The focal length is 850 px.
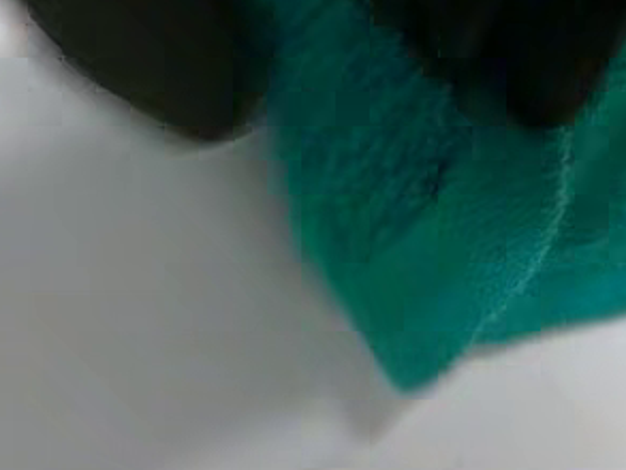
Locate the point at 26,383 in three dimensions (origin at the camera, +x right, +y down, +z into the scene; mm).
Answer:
(-44, 23, 142)

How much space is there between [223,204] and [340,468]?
0.052 metres

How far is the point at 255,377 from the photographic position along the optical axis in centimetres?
15.3

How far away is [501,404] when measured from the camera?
0.534ft

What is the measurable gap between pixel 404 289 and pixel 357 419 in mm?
25

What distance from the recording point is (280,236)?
0.532 ft

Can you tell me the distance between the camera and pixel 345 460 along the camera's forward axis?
0.152 meters

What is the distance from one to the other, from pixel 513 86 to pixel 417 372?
0.056 metres

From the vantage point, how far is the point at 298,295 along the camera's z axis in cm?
15.9

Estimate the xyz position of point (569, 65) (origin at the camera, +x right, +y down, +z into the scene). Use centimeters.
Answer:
(4.1, -2.7, 13.1)

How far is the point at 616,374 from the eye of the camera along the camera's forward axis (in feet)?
0.567

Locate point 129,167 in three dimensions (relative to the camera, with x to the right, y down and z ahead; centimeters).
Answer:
(-3.3, -1.3, 15.8)

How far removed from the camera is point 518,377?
0.543ft

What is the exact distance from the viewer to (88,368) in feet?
0.478

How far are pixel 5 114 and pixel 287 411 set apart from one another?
0.236ft

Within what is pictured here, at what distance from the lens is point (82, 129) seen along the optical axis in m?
0.159
